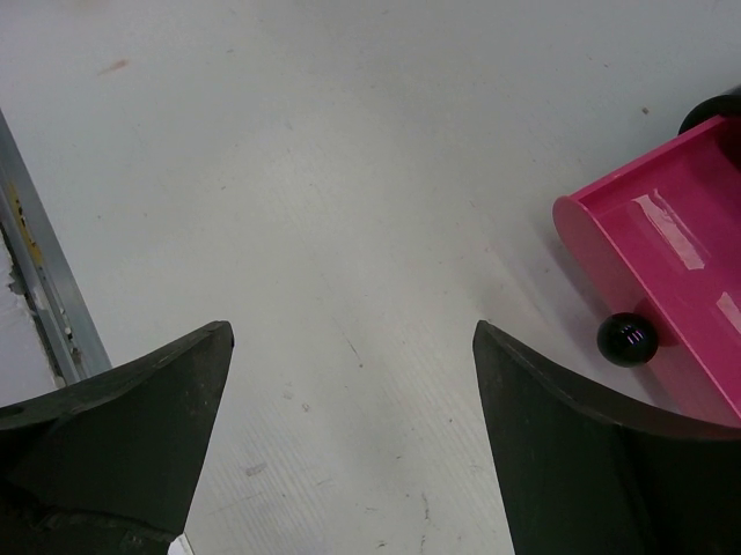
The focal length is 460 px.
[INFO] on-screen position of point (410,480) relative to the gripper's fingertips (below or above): Below.
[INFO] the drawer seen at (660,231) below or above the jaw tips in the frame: Above.
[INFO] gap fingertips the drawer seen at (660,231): 0.24 meters.
